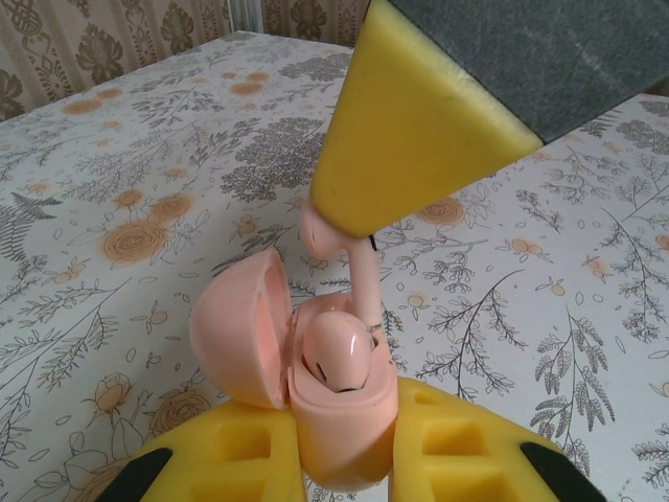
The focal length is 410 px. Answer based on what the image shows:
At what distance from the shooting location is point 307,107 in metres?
0.450

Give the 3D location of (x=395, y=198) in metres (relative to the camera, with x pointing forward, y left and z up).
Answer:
(0.075, -0.011, 0.010)

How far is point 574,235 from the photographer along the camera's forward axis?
0.288 m

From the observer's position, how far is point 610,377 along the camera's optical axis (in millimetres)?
205

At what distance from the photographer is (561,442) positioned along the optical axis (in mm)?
180

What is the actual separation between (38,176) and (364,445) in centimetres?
39.0

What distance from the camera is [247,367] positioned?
65 millimetres

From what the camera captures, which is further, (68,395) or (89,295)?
(89,295)

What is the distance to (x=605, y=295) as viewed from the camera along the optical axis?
9.67 inches

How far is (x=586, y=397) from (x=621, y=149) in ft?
0.965

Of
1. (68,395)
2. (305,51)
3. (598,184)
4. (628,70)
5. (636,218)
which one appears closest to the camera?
(628,70)

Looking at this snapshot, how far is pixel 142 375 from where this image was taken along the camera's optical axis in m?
0.204

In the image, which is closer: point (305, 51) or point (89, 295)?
point (89, 295)

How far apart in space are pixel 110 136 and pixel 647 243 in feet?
1.539

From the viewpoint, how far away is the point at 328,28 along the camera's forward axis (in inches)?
26.45

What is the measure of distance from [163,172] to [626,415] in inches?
14.09

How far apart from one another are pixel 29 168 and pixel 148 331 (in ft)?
0.780

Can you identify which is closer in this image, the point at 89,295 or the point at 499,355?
the point at 499,355

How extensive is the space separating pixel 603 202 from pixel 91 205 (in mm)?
400

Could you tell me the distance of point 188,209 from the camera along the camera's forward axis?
0.308m

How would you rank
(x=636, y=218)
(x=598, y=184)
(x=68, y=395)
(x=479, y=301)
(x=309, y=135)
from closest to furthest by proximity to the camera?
(x=68, y=395) < (x=479, y=301) < (x=636, y=218) < (x=598, y=184) < (x=309, y=135)

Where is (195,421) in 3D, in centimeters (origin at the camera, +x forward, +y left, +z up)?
(7.0, 2.5, -3.0)

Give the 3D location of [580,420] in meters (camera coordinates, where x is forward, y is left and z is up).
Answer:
(0.188, -0.113, -0.079)
